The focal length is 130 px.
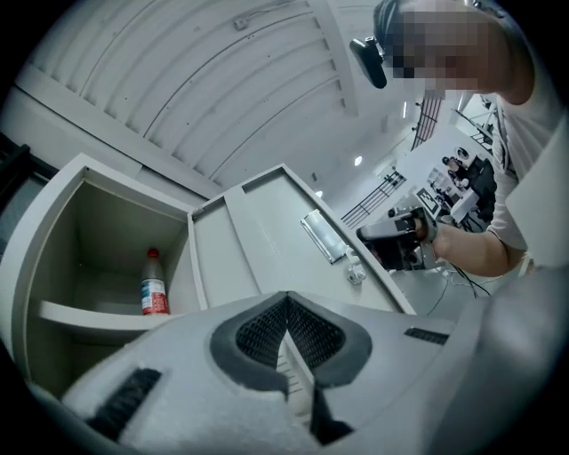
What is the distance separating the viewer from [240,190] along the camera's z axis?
0.265m

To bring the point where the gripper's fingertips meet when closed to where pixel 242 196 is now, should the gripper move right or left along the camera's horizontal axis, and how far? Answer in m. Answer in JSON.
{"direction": "left", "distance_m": 0.091}

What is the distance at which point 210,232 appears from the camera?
0.243m

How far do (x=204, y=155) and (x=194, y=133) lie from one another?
8.71 inches

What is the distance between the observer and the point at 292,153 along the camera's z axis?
146.3 centimetres

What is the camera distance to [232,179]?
4.532 ft

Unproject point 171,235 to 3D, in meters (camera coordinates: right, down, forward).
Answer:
(-0.306, 0.024, 0.301)

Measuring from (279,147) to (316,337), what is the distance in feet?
5.191

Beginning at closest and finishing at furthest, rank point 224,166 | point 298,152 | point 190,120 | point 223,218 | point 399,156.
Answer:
point 223,218, point 190,120, point 224,166, point 298,152, point 399,156

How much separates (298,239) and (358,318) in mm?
144

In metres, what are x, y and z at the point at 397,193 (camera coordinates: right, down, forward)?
(5.384, -1.600, 5.140)

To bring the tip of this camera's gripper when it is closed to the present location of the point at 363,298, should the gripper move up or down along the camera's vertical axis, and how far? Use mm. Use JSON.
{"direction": "down", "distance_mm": 37}

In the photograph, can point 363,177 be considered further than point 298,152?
Yes

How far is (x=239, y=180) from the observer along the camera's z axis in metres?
1.436

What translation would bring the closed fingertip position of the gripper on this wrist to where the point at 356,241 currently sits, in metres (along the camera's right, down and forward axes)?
(0.093, -0.033, 0.065)

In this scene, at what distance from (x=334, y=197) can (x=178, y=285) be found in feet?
24.296

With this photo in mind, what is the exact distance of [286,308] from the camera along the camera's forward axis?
0.099m

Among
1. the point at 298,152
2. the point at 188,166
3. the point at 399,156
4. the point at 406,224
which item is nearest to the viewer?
the point at 406,224

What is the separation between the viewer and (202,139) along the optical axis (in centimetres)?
93.5

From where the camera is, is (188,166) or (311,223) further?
(188,166)

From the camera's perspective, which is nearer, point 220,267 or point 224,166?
point 220,267

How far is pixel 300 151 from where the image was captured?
148.4 cm

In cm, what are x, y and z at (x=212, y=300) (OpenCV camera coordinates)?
(-11.2, 11.6, 18.0)

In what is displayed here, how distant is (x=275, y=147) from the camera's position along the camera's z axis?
4.327 feet

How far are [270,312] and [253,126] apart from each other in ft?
4.672

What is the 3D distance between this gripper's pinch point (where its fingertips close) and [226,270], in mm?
131

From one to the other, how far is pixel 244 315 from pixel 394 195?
752.5cm
